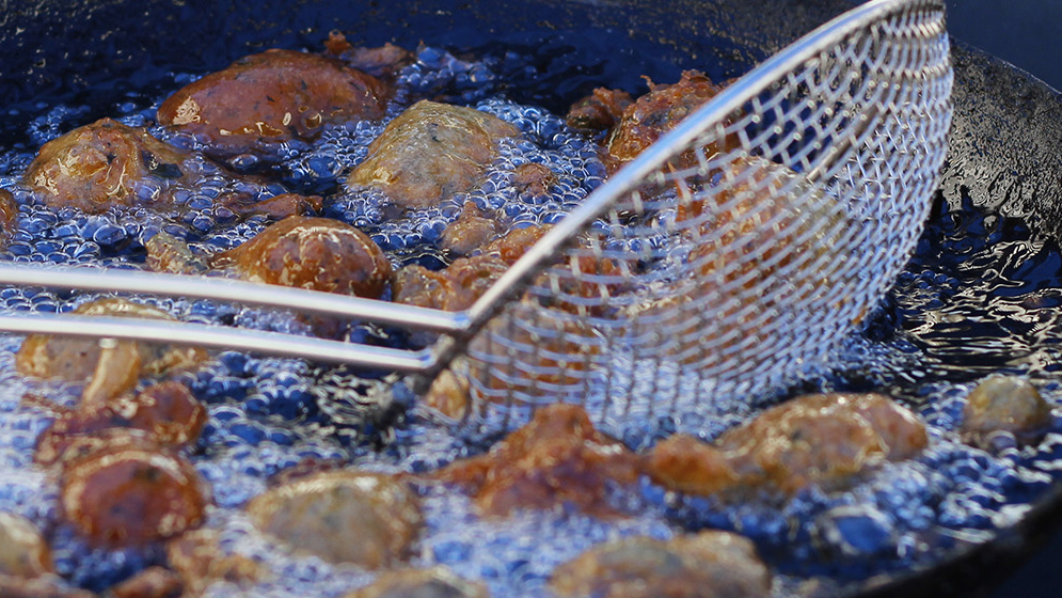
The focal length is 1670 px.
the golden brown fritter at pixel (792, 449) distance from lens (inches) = 16.3
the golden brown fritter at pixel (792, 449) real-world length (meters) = 0.070
